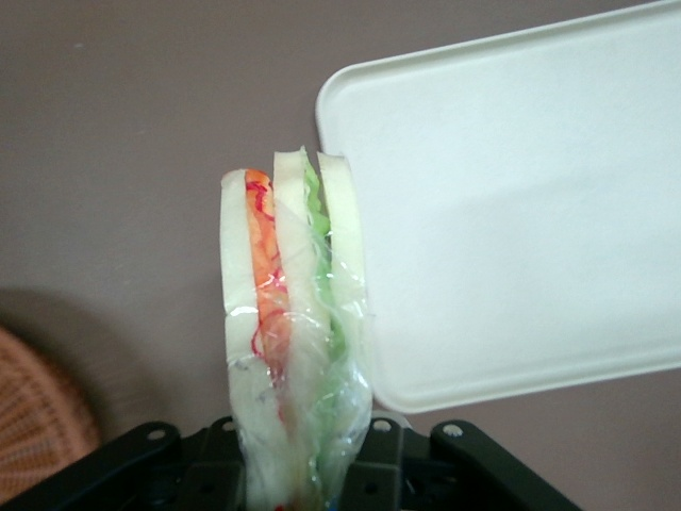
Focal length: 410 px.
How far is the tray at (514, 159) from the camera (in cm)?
31.4
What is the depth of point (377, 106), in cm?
31.9
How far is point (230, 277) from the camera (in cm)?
12.2
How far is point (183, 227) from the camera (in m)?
0.329
